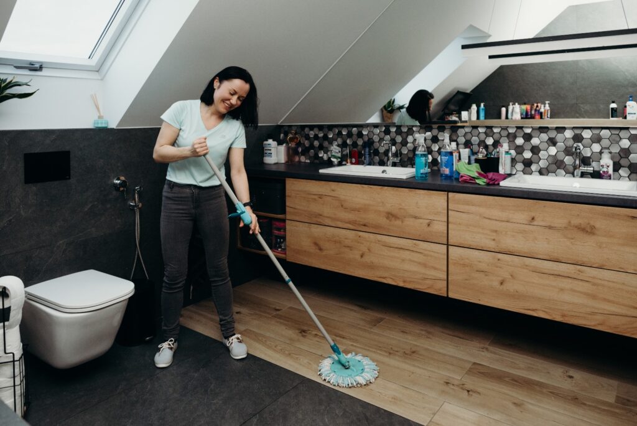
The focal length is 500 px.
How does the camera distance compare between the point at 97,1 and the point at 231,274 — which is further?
the point at 231,274

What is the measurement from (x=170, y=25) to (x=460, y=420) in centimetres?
214

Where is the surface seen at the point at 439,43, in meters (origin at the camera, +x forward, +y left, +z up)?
(3.34, -0.81, 1.14)

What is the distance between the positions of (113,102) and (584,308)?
254cm

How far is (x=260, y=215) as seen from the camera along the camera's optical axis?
334 centimetres

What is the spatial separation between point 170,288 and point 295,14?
1507 millimetres

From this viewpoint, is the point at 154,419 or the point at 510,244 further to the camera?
the point at 510,244

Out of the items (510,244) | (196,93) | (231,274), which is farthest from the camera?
(231,274)

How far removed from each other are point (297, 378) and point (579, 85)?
356cm

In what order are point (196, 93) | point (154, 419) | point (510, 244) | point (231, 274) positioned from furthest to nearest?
point (231, 274)
point (196, 93)
point (510, 244)
point (154, 419)

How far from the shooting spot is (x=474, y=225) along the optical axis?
7.80ft

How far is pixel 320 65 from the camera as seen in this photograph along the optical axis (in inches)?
121

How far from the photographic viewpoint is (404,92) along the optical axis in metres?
3.42

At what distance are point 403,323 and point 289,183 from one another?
1.09 m

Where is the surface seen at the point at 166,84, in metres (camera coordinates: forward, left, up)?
(2.66, 0.81, 0.69)

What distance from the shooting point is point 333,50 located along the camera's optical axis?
2961 millimetres

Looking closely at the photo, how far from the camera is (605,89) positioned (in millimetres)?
4062

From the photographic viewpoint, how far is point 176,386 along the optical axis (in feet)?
7.20

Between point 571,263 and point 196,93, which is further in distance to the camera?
point 196,93

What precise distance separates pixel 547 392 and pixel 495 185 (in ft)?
3.05

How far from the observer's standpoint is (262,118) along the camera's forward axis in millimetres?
3469

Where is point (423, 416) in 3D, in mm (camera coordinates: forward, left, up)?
(1934, -410, -793)

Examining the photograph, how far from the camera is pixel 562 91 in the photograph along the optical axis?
4.32m
